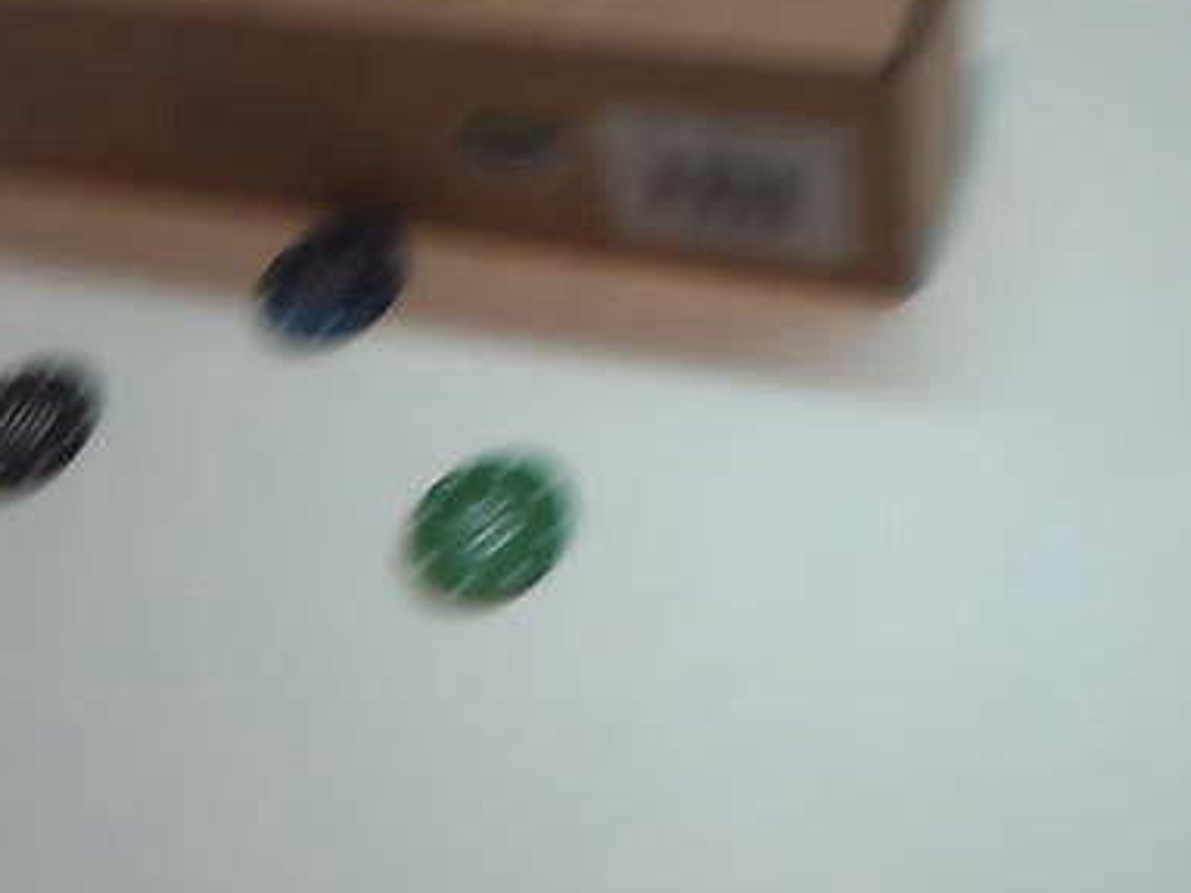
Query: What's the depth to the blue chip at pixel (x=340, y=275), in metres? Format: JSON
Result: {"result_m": 0.37}
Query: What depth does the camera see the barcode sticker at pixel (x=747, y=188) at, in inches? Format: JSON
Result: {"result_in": 13}
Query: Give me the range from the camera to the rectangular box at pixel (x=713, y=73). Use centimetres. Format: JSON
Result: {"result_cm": 30}
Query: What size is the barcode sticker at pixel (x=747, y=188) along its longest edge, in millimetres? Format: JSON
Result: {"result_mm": 60}
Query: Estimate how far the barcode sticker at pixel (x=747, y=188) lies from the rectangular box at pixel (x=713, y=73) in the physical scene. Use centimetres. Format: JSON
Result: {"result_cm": 3}
